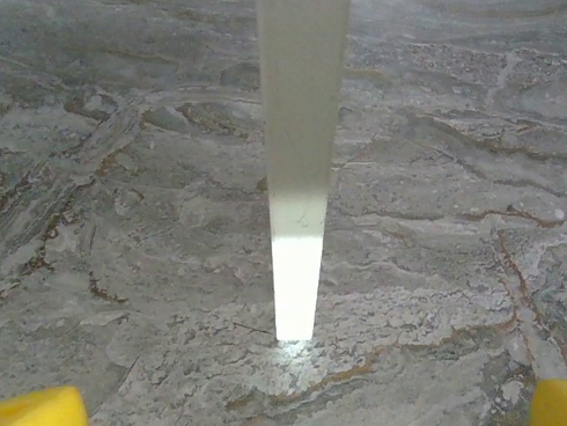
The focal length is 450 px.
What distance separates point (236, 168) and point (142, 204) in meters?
0.043

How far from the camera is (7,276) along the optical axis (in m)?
0.171

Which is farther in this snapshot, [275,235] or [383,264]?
[383,264]

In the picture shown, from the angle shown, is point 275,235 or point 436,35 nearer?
point 275,235

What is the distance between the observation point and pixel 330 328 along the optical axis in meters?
0.158

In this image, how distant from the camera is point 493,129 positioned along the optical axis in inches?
8.71

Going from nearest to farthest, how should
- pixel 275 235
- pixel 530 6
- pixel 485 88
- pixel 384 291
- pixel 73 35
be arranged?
pixel 275 235, pixel 384 291, pixel 485 88, pixel 73 35, pixel 530 6

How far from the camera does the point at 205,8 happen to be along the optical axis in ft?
0.933

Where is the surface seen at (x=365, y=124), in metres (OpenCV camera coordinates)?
(0.040, -0.043, 0.222)

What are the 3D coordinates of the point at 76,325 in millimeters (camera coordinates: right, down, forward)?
(-72, 40, 159)

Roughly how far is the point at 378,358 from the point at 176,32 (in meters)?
0.215

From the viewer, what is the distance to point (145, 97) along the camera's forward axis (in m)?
0.233

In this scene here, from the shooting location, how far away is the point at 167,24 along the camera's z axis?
273mm

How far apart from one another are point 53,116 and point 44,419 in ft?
0.588

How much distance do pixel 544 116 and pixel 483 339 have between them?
135 mm

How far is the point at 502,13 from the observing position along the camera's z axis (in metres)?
0.287

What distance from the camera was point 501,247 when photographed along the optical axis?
0.179 m

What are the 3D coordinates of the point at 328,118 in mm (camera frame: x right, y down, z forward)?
(7, -15, 74)

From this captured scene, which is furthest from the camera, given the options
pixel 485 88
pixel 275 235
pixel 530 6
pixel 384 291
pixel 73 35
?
pixel 530 6

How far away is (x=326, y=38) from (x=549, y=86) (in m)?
0.232

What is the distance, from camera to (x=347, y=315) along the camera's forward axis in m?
0.161

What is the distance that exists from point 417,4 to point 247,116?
0.151 meters

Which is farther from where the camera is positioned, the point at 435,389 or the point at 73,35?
the point at 73,35
